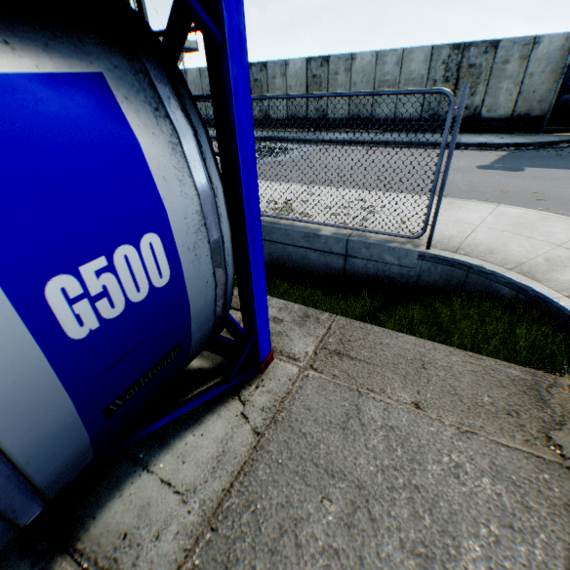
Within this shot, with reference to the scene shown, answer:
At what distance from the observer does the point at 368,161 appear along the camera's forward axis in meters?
11.5

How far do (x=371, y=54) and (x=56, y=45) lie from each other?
58.8 ft

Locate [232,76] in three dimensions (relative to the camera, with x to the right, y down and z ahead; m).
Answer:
(-0.29, -1.16, 1.73)

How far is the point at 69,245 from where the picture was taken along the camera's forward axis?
120 cm

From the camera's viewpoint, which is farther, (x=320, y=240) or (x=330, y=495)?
(x=320, y=240)

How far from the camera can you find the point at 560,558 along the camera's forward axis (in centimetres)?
180

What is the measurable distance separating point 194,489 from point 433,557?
1521 millimetres

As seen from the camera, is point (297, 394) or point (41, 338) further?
point (297, 394)

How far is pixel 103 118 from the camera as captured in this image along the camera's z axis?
1.31 metres

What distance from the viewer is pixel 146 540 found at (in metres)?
1.90

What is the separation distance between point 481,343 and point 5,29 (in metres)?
4.15

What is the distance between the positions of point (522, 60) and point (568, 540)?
17.3 m

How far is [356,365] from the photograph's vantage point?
3.04 meters

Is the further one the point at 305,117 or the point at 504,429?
the point at 305,117

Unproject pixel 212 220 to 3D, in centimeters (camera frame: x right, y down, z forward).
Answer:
(-44, -40, 190)

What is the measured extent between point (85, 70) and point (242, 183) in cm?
96

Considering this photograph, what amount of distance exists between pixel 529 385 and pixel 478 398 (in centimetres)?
52

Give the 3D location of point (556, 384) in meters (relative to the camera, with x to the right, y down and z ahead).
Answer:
(2.38, 0.87, 2.80)

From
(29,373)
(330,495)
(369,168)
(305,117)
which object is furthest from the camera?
(305,117)

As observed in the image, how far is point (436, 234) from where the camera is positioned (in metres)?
5.49

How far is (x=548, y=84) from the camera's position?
12961 millimetres

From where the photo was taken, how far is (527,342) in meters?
3.43

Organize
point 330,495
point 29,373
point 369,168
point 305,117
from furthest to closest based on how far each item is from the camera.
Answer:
point 305,117 → point 369,168 → point 330,495 → point 29,373
